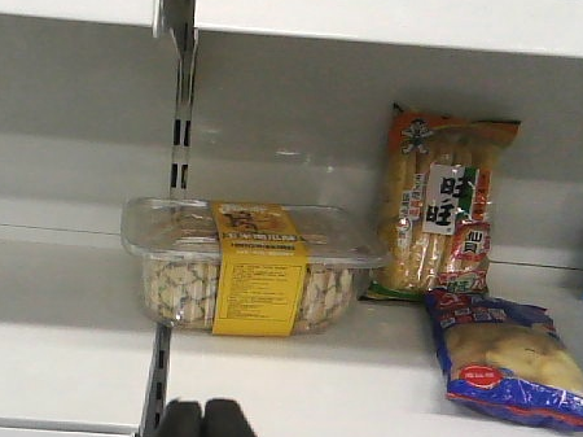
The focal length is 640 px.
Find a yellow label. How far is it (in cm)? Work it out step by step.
Location: (263, 248)
Edges: (220, 269), (306, 269)
Size in the image = 306 - 220 = 86 px
Real size ≈ 7.3 cm
Distance = focal length · real size / size in the image = 640 · 7.3 / 86 = 54.3 cm
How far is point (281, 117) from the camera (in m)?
0.697
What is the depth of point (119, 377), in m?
0.515
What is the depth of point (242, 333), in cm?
58.4
